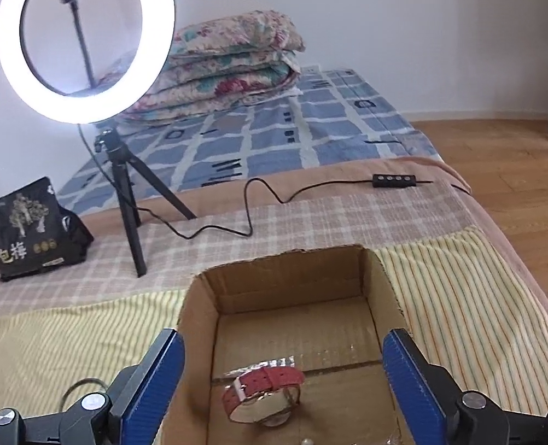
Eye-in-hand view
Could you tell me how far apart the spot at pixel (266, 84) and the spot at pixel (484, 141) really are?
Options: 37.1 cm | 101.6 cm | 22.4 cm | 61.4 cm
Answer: 101.6 cm
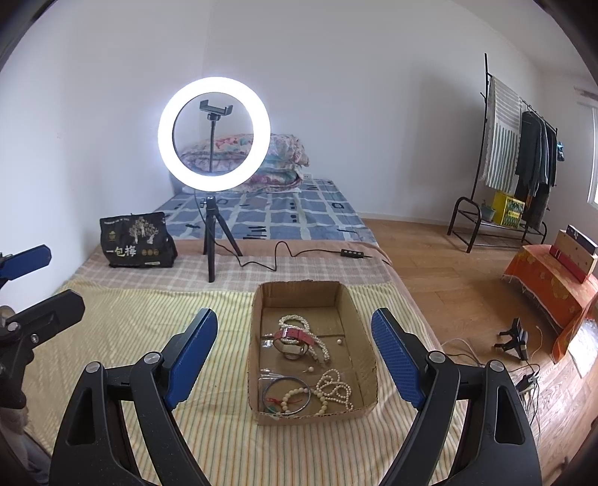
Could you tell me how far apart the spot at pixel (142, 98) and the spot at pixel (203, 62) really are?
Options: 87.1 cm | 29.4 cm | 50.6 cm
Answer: 87.1 cm
